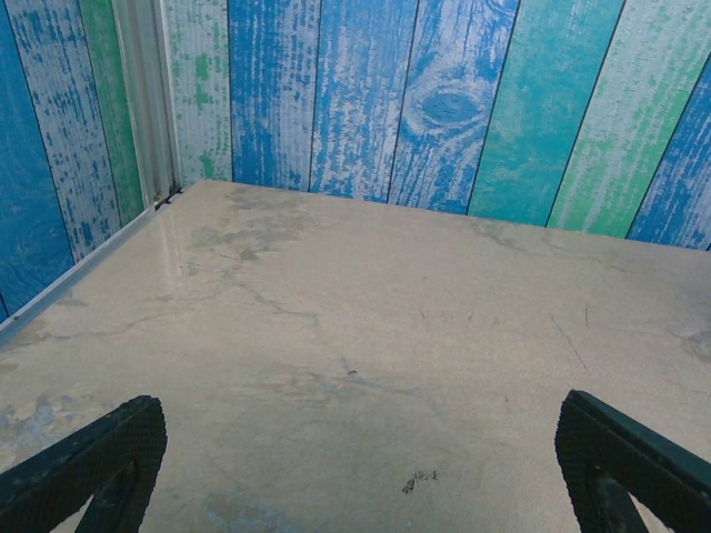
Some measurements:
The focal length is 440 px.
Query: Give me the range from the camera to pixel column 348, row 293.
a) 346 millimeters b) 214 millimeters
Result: a
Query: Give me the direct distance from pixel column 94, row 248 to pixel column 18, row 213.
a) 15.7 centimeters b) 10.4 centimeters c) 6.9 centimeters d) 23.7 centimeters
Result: b
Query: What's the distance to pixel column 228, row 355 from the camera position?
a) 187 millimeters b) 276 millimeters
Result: b
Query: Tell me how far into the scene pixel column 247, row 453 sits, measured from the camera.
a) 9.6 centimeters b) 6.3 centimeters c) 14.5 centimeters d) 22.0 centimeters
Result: d
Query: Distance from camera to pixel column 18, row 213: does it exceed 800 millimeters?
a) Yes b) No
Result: b
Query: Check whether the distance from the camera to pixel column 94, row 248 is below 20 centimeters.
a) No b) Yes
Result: a
